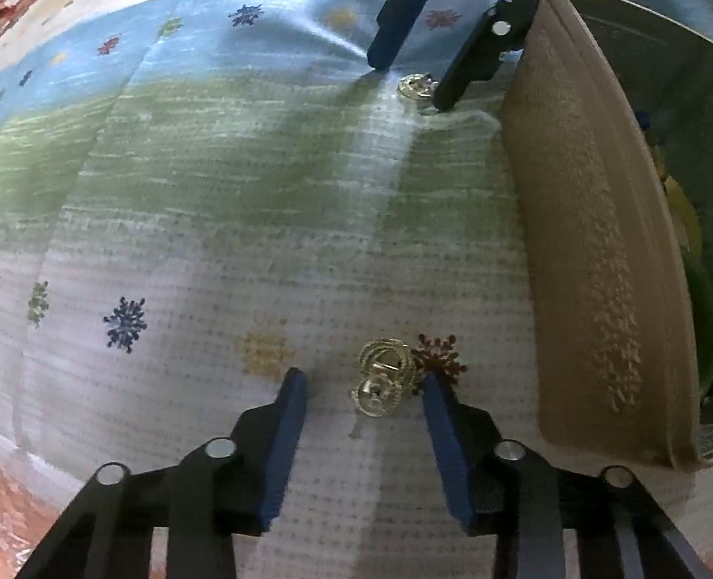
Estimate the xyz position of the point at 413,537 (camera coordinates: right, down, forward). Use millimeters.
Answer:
(17, 78, 99)

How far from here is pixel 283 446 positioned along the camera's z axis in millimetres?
87

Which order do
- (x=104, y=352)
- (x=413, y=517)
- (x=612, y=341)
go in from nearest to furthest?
(x=612, y=341) < (x=413, y=517) < (x=104, y=352)

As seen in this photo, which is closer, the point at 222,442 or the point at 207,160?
the point at 222,442

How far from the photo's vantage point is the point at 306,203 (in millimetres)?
140

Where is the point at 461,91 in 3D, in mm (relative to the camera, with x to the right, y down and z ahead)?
(47, -89, 148)

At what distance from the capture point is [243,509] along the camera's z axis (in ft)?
0.205

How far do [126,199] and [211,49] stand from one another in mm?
105

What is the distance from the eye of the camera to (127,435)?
114mm

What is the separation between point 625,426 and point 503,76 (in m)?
0.164

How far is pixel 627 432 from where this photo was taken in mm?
67

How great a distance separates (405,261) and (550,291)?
5.1 centimetres

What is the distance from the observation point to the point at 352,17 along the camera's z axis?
17.6 cm

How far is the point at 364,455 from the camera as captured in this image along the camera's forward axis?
4.30 inches

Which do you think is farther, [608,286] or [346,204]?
[346,204]

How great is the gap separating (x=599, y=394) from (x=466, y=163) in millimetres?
101

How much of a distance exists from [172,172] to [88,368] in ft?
0.303

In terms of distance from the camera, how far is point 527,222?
0.422 feet

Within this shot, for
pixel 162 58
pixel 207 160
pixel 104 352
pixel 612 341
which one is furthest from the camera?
pixel 162 58

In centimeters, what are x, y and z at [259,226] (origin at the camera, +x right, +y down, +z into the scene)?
(-3.7, -2.4, 13.8)

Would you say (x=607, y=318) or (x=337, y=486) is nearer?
(x=607, y=318)

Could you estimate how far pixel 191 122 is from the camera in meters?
0.158

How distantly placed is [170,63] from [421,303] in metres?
0.198
